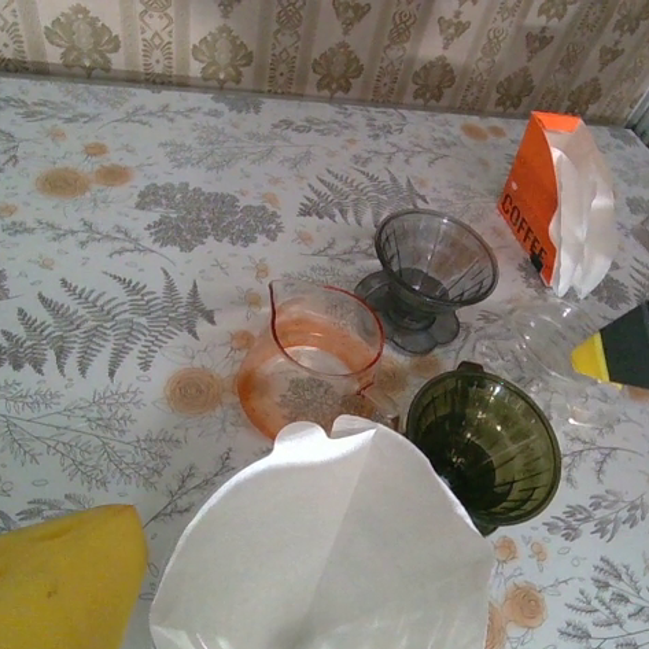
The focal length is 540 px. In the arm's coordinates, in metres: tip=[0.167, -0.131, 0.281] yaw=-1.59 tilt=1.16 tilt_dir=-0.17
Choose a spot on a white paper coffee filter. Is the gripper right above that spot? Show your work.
White paper coffee filter: pixel (325, 549)
Going straight down, the gripper lands: below the picture
Gap right in the picture ~ 0.007 m
Gap up in the picture ~ 0.032 m
Picture right, in the arm's axes = (cos(yaw), sin(yaw)) = (cos(-1.59), sin(-1.59)) = (-0.019, -1.000)
Picture up, in the arm's axes = (-sin(yaw), cos(yaw)) = (1.000, -0.019)
Move = gap right * picture right + gap up * picture up = 0.007 * (-0.019, -1.000) + 0.032 * (1.000, -0.019) = (0.032, -0.008) m
Goal = tip + move = (0.167, -0.131) + (0.032, -0.008) = (0.199, -0.139) m
Length of the move = sqrt(0.032**2 + (-0.008)**2) = 0.033 m
Lined up (within 0.02 m)? 0.033 >= 0.02, so no
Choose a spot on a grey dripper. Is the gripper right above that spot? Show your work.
Grey dripper: pixel (434, 268)
Going straight down, the gripper lands: below the picture
Gap right in the picture ~ 0.103 m
Gap up in the picture ~ 0.314 m
Picture right, in the arm's axes = (cos(yaw), sin(yaw)) = (cos(-1.59), sin(-1.59)) = (-0.019, -1.000)
Picture up, in the arm's axes = (-sin(yaw), cos(yaw)) = (1.000, -0.019)
Move = gap right * picture right + gap up * picture up = 0.103 * (-0.019, -1.000) + 0.314 * (1.000, -0.019) = (0.312, -0.109) m
Goal = tip + move = (0.167, -0.131) + (0.312, -0.109) = (0.479, -0.240) m
Length of the move = sqrt(0.312**2 + (-0.109)**2) = 0.330 m
Lined up (within 0.02 m)? 0.330 >= 0.02, so no
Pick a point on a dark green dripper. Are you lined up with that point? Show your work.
Dark green dripper: pixel (487, 442)
Going straight down, the gripper lands: below the picture
Gap right in the picture ~ 0.141 m
Gap up in the picture ~ 0.152 m
Picture right, in the arm's axes = (cos(yaw), sin(yaw)) = (cos(-1.59), sin(-1.59)) = (-0.019, -1.000)
Picture up, in the arm's axes = (-sin(yaw), cos(yaw)) = (1.000, -0.019)
Move = gap right * picture right + gap up * picture up = 0.141 * (-0.019, -1.000) + 0.152 * (1.000, -0.019) = (0.149, -0.144) m
Goal = tip + move = (0.167, -0.131) + (0.149, -0.144) = (0.316, -0.275) m
Length of the move = sqrt(0.149**2 + (-0.144)**2) = 0.207 m
Lined up (within 0.02 m)? 0.207 >= 0.02, so no
